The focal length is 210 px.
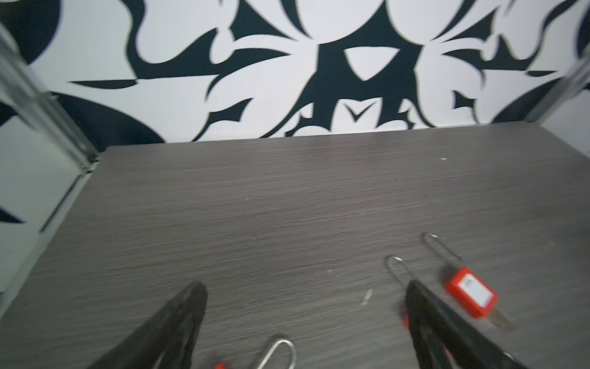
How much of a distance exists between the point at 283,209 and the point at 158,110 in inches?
12.45

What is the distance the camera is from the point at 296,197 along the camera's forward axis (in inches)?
14.90

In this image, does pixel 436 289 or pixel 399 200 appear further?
pixel 399 200

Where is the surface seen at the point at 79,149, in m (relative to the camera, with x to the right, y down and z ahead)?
(-0.454, -0.050, 0.417)

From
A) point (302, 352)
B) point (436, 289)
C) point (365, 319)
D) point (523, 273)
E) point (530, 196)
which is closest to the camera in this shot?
point (302, 352)

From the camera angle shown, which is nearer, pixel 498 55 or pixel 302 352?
pixel 302 352

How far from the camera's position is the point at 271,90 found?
1.417 ft

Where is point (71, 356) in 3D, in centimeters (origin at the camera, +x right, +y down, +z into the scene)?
(-24.7, 18.0, 22.1)

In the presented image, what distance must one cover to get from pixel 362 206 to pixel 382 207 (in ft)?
0.121

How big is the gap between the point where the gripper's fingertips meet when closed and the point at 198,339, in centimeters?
22.3

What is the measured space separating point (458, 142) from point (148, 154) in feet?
2.359

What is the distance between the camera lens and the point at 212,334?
0.240 m

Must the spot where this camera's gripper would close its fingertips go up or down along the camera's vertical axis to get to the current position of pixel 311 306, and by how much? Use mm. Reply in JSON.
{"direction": "down", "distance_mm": 106}

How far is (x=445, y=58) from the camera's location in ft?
1.535

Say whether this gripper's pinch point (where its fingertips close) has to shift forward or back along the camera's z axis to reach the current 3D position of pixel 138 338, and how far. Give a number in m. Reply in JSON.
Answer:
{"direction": "back", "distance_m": 0.032}

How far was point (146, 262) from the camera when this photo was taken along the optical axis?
0.943 ft

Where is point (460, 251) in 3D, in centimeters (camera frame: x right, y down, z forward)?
(25.2, 11.3, 32.9)

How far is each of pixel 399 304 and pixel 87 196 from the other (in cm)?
51.6

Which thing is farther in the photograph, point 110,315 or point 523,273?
point 523,273

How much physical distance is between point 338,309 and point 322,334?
3.4 cm

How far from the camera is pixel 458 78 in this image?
50.9cm

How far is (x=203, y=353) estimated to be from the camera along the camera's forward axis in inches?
8.98

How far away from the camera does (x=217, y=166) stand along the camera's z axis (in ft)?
1.361

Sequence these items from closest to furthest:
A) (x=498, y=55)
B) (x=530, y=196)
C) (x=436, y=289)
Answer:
(x=436, y=289)
(x=530, y=196)
(x=498, y=55)

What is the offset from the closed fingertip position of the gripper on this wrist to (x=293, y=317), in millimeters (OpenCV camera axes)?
(-11, 113, 162)

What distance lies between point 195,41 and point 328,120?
11.97 inches

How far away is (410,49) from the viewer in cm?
43.6
